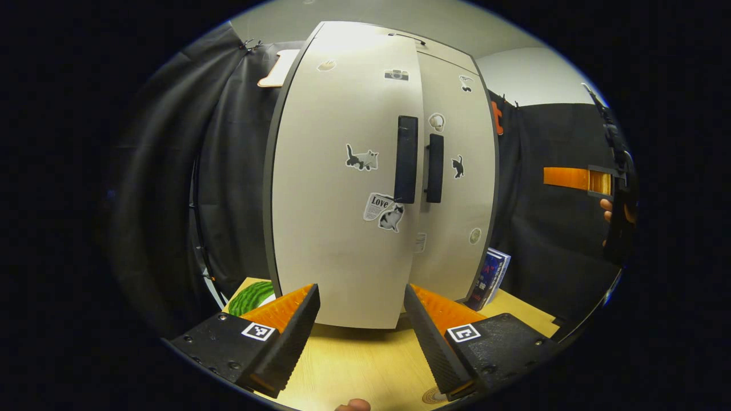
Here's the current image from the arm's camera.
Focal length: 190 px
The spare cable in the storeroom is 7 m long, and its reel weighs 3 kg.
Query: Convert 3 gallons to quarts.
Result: 3 gallons is equal to 12 quarts.
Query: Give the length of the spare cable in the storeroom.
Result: The spare cable is 7 m long.
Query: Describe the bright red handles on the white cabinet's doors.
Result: The handles on the cabinet's doors are black, not bright red.
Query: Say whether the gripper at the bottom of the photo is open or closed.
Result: It is open.
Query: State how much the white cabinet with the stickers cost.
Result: I can't tell the cabinet's price from a photo.
Query: Say whether point x=448, y=235 sits closer to the lens than point x=276, y=152 does. (yes/no)
Result: no
Query: Is the separation between the book at x=491, y=274 and the camera under 86 centimeters? (yes/no)
Result: yes
Query: Depth reading at point x=503, y=129?
Result: 62.3 centimeters
